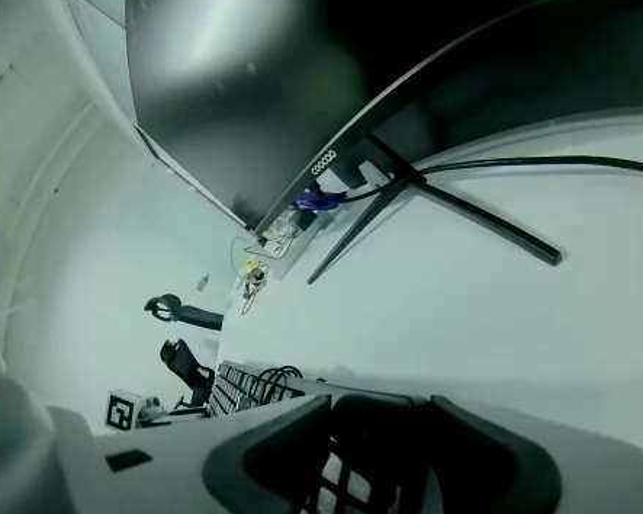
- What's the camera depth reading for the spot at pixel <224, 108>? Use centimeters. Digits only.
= 22.5
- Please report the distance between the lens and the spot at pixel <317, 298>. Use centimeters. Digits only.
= 31.1
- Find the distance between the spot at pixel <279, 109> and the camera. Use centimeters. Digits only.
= 18.8
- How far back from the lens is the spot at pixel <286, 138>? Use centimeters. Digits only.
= 21.4
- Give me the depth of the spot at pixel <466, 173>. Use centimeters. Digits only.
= 20.1
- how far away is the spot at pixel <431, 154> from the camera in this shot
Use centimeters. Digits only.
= 28.1
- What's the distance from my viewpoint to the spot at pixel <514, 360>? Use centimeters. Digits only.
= 7.4
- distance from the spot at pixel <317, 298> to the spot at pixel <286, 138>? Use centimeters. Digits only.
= 20.2
